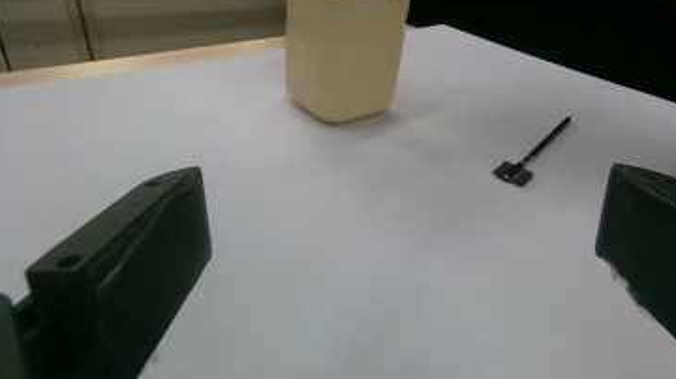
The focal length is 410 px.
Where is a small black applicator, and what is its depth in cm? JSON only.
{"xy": [532, 154], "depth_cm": 34.7}
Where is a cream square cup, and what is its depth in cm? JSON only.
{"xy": [344, 45], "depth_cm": 31.2}
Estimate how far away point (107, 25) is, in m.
1.335
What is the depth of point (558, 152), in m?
0.364
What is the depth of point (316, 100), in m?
0.343
